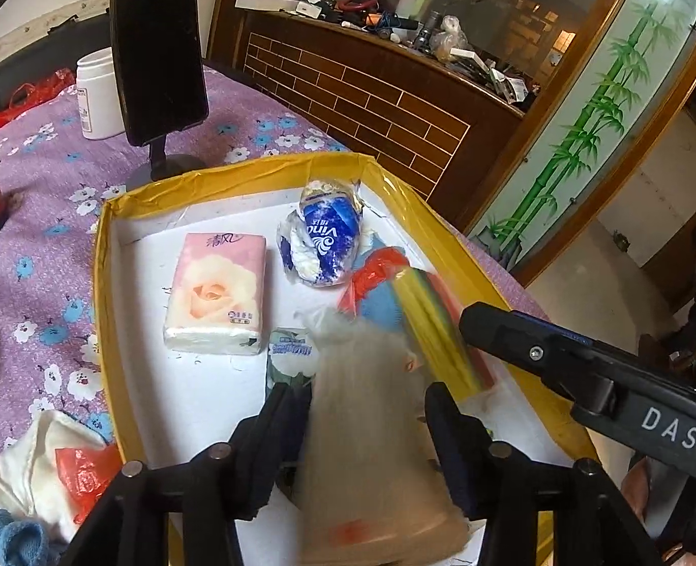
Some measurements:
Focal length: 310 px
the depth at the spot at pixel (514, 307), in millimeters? The spot at pixel (514, 307) sits about 259 millimeters away.
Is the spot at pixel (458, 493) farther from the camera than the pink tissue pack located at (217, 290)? no
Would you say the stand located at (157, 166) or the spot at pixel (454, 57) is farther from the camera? My answer is the spot at pixel (454, 57).
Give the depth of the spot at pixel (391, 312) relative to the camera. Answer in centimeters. The depth is 17.8 centimeters.
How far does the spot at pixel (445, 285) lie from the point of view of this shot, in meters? Somewhere near 0.237 meters.
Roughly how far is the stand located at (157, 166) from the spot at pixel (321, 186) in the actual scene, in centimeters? That's roughly 17.0 centimeters.
